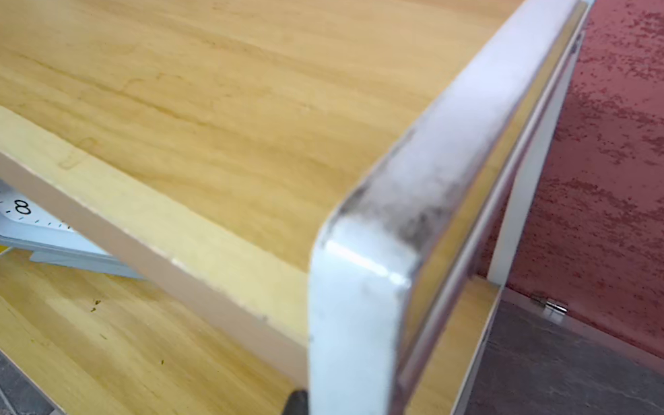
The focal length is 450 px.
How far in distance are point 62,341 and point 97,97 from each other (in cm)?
19.9

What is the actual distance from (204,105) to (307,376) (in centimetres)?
7.5

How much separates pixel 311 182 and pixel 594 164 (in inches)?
15.88

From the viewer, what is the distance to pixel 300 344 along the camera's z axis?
0.223 ft

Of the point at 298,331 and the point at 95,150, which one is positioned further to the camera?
the point at 95,150

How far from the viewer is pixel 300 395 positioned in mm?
95

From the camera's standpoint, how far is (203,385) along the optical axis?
0.252 m

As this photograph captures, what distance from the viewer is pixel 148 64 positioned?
137 mm

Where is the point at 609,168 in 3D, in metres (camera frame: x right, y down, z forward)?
(0.253, -0.035, 0.407)

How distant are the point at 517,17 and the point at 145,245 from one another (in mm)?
97

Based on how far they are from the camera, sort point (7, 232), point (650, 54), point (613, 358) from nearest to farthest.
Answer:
point (7, 232) < point (650, 54) < point (613, 358)

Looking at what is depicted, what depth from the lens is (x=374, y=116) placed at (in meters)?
0.118

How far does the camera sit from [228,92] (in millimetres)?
124

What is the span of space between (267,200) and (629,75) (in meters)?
0.384

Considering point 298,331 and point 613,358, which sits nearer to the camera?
point 298,331

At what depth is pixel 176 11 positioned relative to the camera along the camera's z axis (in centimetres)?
17.1

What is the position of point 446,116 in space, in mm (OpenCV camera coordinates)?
(18, -14, 71)

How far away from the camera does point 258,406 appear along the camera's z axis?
0.801 feet

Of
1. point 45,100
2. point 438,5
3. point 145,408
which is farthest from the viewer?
point 145,408

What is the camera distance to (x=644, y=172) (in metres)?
0.394

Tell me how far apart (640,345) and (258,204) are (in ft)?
1.783

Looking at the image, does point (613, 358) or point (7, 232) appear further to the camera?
point (613, 358)

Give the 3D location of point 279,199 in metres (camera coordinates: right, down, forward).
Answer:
(-0.011, -0.002, 0.092)
